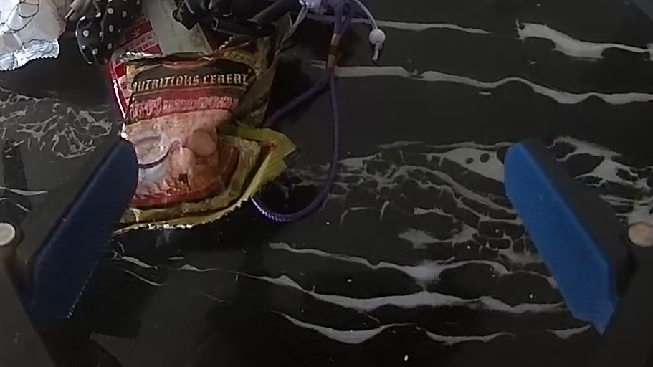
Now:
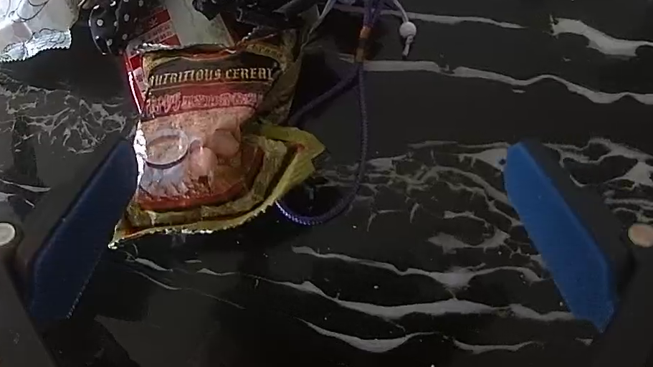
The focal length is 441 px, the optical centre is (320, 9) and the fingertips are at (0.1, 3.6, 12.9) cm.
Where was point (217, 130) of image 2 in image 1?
[195, 131]
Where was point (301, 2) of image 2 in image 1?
[273, 11]
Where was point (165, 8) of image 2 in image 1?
[147, 19]
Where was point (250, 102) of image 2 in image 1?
[226, 105]
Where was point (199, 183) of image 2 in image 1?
[179, 181]
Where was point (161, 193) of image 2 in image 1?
[144, 191]
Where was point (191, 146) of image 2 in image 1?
[171, 147]
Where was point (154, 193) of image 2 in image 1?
[138, 191]
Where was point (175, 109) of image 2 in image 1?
[157, 112]
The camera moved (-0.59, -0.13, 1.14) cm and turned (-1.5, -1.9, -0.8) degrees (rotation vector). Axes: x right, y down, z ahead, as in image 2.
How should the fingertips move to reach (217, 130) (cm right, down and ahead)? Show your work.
Same point in image 1: (195, 131)
Lens distortion: too large to triangulate
Depth by eye: about 14.3 cm
Right of the camera: about -3.5 cm
Down from the camera: about 4.1 cm
From the fingertips = (right, down, depth) - fingertips = (-3.5, 4.1, 14.3) - (0.1, 3.6, 12.9) = (-3.6, 0.5, 1.4) cm
Between the fingers? maybe
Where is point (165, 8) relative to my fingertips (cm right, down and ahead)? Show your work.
Same point in image 1: (147, 19)
Lens distortion: small
Corrected for the turn = (147, 19) rotated by (1.5, 1.9, 0.8) degrees = (164, 5)
Parallax in y = 5 - 8 = -3 px, too small to triangulate
Depth by eye: about 21.6 cm
Right of the camera: about -7.9 cm
Down from the camera: about 0.0 cm
From the fingertips = (right, down, depth) - fingertips = (-7.9, 0.0, 21.6) - (0.1, 3.6, 12.9) = (-8.0, -3.6, 8.7) cm
Between the fingers? no
